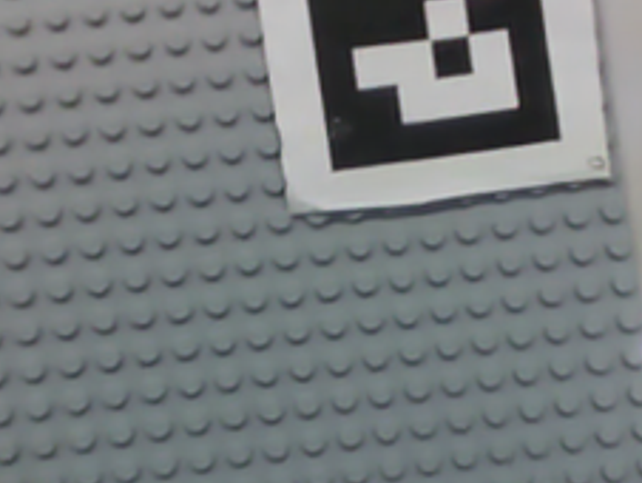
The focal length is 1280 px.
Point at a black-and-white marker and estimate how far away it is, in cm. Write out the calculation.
Position in the image: (424, 4)
Endpoints: (270, 64), (592, 27)
Span in pixels = sqrt((592 - 270)**2 + (64 - 27)**2) = 324 px
Real span ~ 7.0 cm
Depth = focal length * real span / span in pixels = 1280 * 7.0 / 324 = 27.7 cm
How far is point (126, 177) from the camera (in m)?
0.272
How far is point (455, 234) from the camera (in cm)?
27.7
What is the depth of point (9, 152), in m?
0.269
